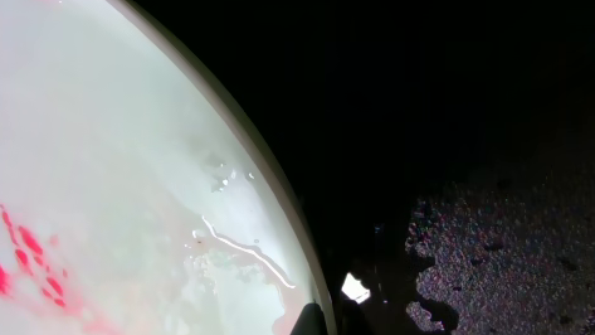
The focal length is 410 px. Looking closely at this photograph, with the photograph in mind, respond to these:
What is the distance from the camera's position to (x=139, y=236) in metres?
0.119

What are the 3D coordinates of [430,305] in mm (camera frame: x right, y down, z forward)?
(40, 41, 118)

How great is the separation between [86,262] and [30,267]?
0.021 m

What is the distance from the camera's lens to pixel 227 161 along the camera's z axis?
0.103 meters

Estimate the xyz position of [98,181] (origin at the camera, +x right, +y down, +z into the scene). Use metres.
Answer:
(-0.055, 0.004, 0.115)

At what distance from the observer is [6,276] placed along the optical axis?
5.33 inches

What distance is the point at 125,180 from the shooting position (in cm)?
11.3

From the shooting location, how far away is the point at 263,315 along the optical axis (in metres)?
0.115

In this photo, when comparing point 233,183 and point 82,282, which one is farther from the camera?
point 82,282

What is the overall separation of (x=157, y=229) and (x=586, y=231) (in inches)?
4.52

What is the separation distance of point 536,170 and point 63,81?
117 mm

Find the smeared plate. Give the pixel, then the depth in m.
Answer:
(74, 188), 0.118 m

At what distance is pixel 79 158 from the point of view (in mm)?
113

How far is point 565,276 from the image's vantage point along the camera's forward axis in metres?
0.106

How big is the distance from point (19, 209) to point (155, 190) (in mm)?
46

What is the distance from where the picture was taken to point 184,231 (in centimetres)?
11.4

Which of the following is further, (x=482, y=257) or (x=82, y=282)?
(x=82, y=282)

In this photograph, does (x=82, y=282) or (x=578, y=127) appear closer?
(x=578, y=127)
